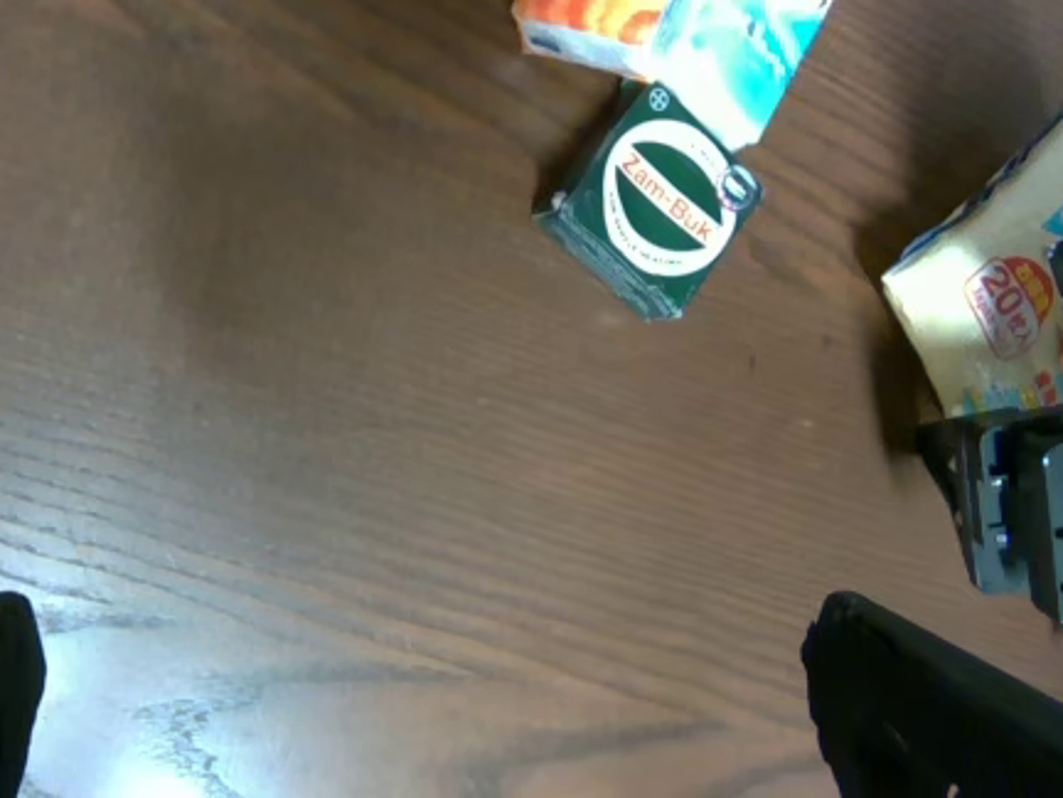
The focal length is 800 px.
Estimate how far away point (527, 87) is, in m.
0.297
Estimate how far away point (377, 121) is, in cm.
28.2
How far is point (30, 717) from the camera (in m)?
0.094
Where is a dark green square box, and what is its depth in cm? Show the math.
Position in the image: (648, 215)
Endpoints: (597, 273), (715, 144)
Size in pixels = √((715 − 597)² + (273 − 144)²) = 175 px
True size ≈ 6.3 cm
Depth = focal length × true size / size in pixels = 800 × 6.3 / 175 = 28.8 cm
